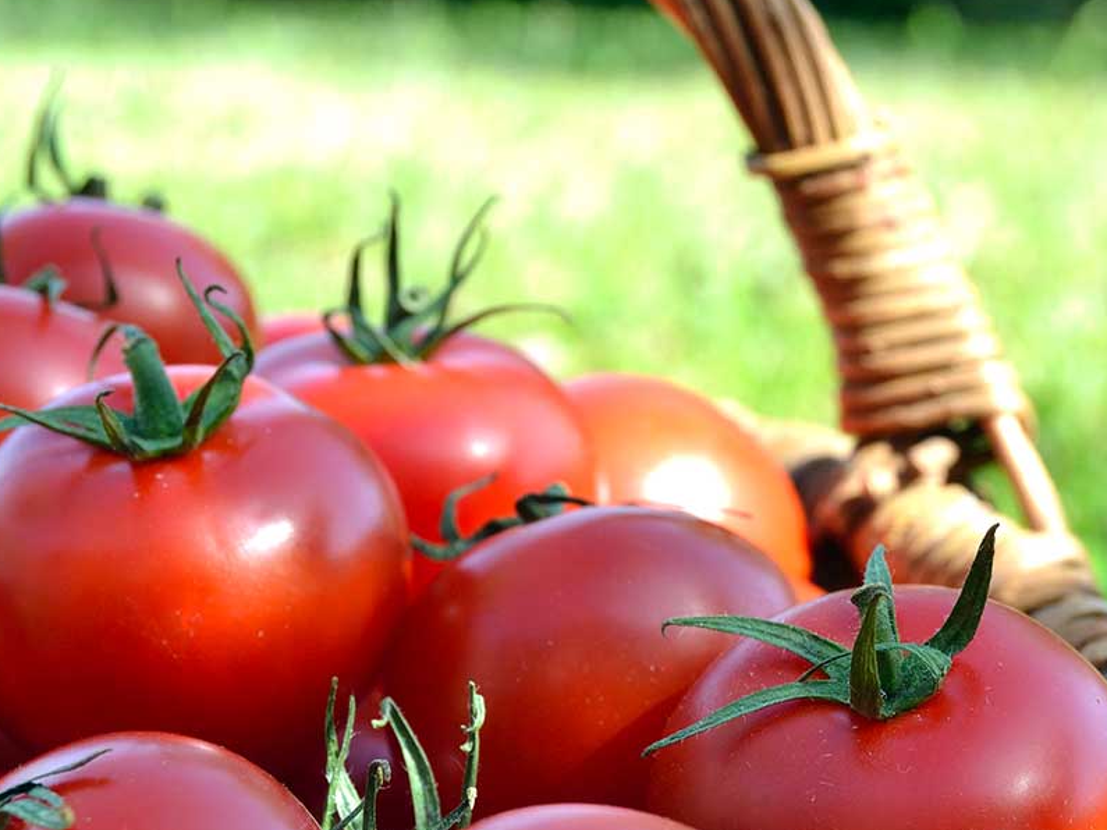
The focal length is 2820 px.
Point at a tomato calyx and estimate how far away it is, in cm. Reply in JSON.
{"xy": [870, 655], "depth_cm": 36.9}
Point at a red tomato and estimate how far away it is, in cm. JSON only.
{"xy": [177, 578], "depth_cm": 39.7}
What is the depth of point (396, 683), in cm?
43.5
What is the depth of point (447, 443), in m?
0.480
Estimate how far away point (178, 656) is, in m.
0.401
